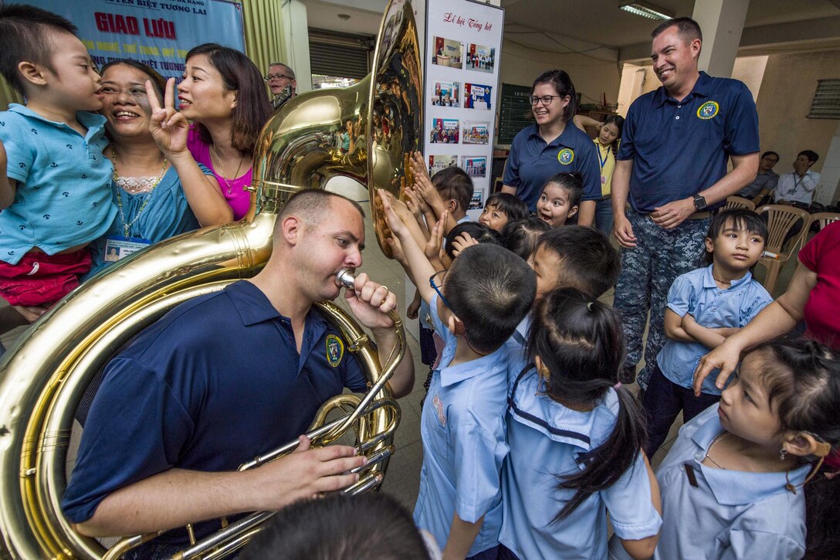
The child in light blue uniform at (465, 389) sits 35.5in from the camera.
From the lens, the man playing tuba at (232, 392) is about 32.8in away.
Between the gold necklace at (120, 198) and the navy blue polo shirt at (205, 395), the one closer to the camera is the navy blue polo shirt.
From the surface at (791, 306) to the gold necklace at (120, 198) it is 68.5in.
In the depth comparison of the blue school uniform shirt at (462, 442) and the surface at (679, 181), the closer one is the blue school uniform shirt at (462, 442).
